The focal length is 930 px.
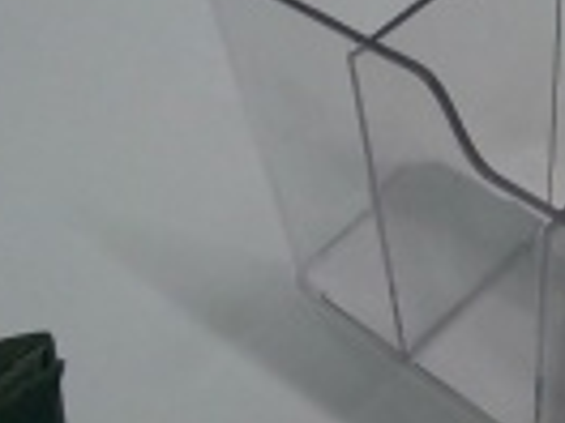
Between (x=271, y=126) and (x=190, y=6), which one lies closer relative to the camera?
(x=271, y=126)

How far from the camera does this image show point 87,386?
0.796ft

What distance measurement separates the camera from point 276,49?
0.17 m

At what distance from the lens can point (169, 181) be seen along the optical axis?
0.940 feet

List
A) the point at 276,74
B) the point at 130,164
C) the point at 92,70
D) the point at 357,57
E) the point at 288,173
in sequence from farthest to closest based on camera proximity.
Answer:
the point at 92,70 → the point at 130,164 → the point at 288,173 → the point at 276,74 → the point at 357,57

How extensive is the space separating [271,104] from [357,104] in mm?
31

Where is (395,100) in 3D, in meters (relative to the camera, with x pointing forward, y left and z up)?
(0.153, -0.019, 0.018)

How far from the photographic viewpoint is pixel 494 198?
0.15m

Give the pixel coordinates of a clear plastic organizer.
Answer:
(447, 215)

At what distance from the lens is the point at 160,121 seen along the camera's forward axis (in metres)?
0.31

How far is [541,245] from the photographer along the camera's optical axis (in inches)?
5.75

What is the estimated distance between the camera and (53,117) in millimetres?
316

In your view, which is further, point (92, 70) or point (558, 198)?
point (92, 70)

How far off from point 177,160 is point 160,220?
0.02m

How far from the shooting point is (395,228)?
182mm

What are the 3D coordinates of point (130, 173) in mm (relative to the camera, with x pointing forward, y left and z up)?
(292, 44, 11)

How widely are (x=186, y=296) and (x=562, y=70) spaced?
0.377 ft
